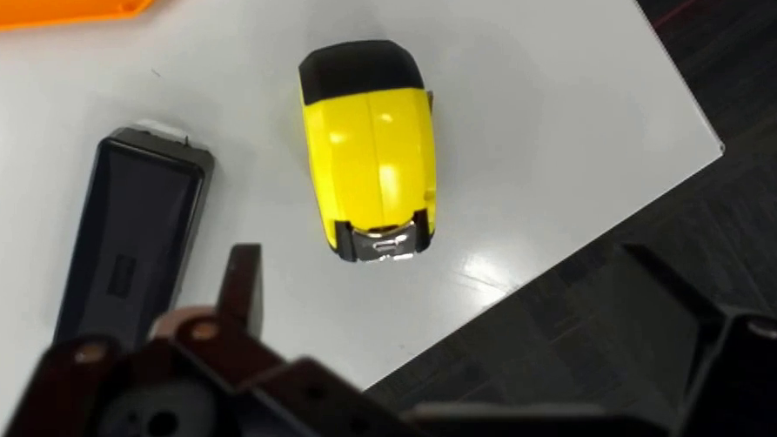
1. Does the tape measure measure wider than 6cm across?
No
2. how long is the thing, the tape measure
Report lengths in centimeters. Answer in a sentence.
It measures roughly 8.5cm.
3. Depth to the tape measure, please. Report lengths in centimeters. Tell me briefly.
Somewhere near 22.4cm.
